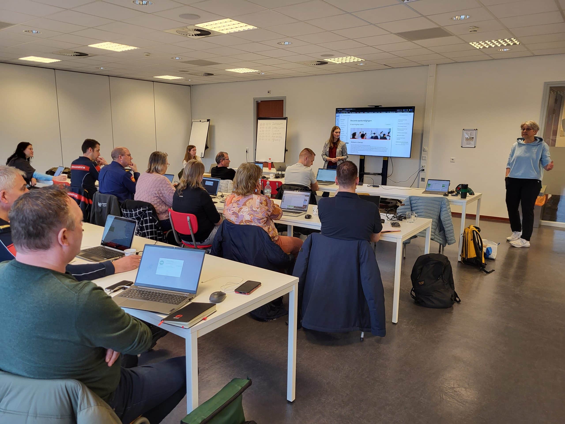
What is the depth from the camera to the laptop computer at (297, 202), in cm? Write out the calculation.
Edge pixels: (280, 202), (309, 202)
Real size parallel to the image plane ≈ 29.5 cm
Size in the image = 309 − 280 = 29 px
Focal length ≈ 400 px
Distance from the camera = focal length × real size / size in the image = 400 × 29.5 / 29 = 406.9 cm
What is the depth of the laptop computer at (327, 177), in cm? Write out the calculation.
Edge pixels: (316, 176), (336, 176)
Real size parallel to the image plane ≈ 32.8 cm
Size in the image = 336 − 316 = 20 px
Distance from the camera = focal length × real size / size in the image = 400 × 32.8 / 20 = 656.0 cm
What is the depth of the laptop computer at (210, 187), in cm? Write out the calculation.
Edge pixels: (210, 177), (210, 195)
Real size parallel to the image plane ≈ 24.6 cm
Size in the image = 195 − 177 = 18 px
Distance from the camera = focal length × real size / size in the image = 400 × 24.6 / 18 = 546.7 cm
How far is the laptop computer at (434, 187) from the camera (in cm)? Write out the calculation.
Edge pixels: (425, 185), (448, 187)
Real size parallel to the image plane ≈ 31.8 cm
Size in the image = √((448 − 425)² + (187 − 185)²) = 23 px
Distance from the camera = focal length × real size / size in the image = 400 × 31.8 / 23 = 553.0 cm
